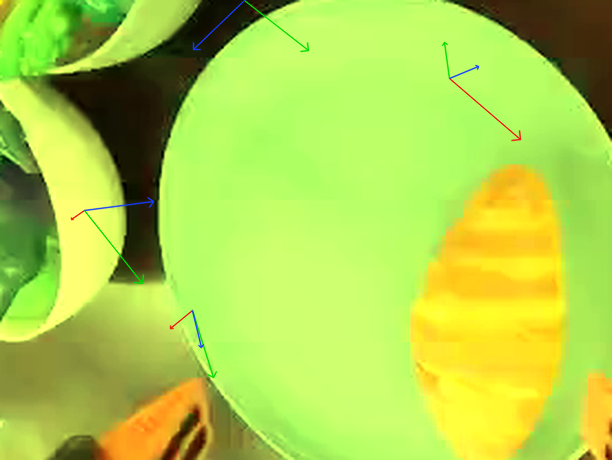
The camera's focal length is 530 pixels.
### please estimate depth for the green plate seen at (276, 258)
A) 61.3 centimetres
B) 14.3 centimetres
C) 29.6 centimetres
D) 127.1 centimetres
C

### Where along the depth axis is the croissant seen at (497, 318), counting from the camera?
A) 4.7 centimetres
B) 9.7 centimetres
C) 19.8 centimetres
C

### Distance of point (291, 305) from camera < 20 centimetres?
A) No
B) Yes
A

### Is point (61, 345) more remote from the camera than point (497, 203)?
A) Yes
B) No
A

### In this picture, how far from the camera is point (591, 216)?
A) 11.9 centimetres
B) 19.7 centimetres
B

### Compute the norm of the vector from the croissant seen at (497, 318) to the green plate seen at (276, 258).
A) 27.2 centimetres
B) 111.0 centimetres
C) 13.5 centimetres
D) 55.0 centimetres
C

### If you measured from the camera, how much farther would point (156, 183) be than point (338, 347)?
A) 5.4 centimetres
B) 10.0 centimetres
A

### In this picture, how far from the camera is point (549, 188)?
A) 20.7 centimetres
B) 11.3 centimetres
A

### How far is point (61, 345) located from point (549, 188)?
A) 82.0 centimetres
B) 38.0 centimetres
B

